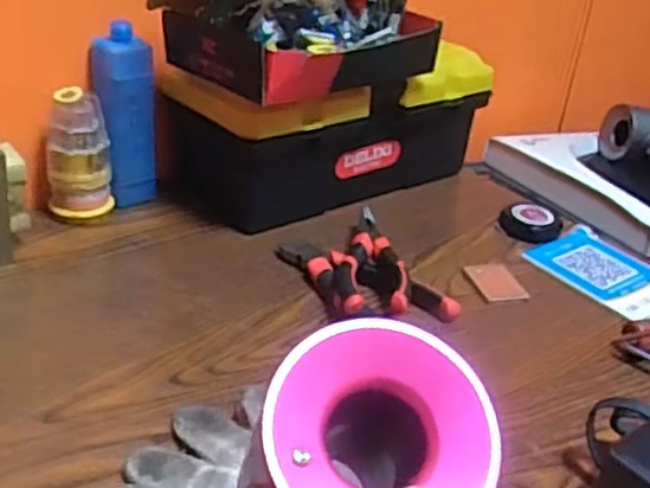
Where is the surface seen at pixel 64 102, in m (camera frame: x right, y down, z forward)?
(-0.205, -0.111, 0.631)

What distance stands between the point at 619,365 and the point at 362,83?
30.4 cm

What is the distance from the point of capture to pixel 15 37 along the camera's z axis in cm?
62.0

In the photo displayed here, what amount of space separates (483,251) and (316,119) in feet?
0.62

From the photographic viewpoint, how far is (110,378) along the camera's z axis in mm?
514

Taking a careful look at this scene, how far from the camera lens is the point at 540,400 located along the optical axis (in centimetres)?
54.6

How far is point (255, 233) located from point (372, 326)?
1.381 ft

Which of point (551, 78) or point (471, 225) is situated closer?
point (471, 225)

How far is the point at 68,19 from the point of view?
63.1 cm

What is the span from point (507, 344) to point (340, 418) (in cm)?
33.5

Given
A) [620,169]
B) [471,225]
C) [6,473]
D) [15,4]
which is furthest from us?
[620,169]

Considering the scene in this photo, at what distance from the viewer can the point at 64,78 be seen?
650mm

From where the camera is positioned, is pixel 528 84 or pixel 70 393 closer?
pixel 70 393

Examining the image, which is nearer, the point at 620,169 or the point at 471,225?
the point at 471,225

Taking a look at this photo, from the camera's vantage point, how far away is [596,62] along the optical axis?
153.2 centimetres

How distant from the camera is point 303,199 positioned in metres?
0.71

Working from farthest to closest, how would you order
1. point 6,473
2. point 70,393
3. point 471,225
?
point 471,225 > point 70,393 > point 6,473

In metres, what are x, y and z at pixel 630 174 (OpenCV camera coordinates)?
(0.411, -0.093, 1.071)

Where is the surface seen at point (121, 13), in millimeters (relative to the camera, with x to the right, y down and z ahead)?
(-163, -185, 643)

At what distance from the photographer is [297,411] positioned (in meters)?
0.26

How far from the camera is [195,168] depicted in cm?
69.7

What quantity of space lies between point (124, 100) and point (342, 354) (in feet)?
1.50

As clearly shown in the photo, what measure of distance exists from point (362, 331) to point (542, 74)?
0.97 meters
